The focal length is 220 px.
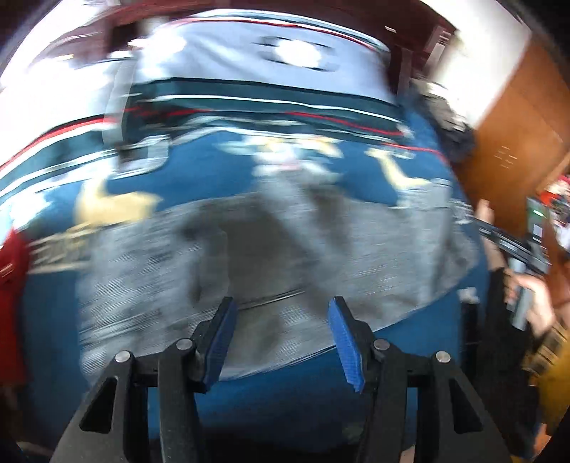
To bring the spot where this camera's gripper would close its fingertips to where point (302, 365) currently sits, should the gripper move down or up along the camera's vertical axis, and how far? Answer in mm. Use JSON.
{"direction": "down", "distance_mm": 101}

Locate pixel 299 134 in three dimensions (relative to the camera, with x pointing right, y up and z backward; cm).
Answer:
(3.6, 21.8, -39.6)

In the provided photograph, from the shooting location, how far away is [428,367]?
6.1 cm

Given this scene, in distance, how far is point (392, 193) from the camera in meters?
0.382

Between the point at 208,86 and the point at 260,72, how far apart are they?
0.113 m

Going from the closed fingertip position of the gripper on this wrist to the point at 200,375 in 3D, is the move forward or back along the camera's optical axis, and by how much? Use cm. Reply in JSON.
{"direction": "back", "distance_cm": 6.8}

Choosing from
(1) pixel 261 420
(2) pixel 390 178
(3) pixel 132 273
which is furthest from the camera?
(2) pixel 390 178

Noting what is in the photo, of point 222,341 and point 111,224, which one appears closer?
point 222,341

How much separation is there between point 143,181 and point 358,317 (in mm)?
373

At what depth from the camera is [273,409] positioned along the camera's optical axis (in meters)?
0.189

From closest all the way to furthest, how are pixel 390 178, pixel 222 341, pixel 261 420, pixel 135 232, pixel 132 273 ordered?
1. pixel 222 341
2. pixel 261 420
3. pixel 132 273
4. pixel 135 232
5. pixel 390 178

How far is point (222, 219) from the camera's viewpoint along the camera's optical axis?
0.254 m

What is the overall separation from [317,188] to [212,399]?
0.338 metres

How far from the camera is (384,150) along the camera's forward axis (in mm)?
434

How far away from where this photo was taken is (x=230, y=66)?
0.328 metres

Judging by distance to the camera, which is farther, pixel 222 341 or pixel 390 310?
pixel 390 310

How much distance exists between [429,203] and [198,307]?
478mm

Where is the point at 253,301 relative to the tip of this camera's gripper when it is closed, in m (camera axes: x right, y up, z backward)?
(-0.029, -0.025, -0.091)

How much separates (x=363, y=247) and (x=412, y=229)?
0.409 feet

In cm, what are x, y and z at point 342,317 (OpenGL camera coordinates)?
(2.8, -3.3, -9.4)

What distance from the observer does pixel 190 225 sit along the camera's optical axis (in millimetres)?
250

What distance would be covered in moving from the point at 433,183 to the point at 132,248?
0.615 meters

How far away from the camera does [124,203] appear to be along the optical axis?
0.869ft

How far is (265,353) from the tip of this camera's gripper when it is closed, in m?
0.113

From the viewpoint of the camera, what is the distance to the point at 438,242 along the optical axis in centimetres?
34.2

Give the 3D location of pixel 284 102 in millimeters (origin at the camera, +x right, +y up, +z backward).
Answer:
(7, 296, -387)

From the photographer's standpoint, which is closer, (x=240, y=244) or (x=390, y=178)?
(x=240, y=244)
